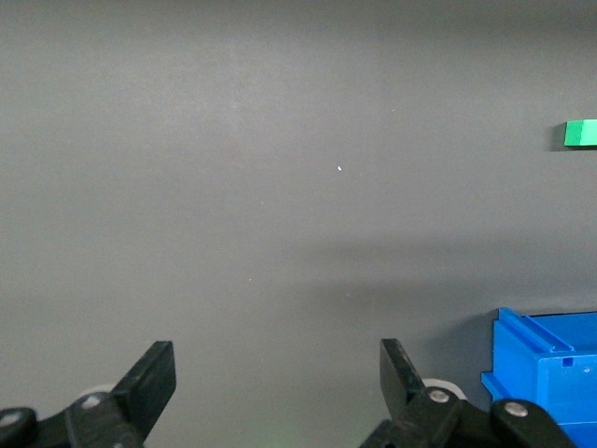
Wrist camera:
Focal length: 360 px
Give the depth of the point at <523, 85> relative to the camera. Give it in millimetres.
523mm
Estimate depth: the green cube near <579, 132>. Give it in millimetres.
506mm
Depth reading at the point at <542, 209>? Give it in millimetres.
556mm
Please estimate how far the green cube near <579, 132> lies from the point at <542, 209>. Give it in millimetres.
120mm
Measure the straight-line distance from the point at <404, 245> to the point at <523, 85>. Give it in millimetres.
290mm
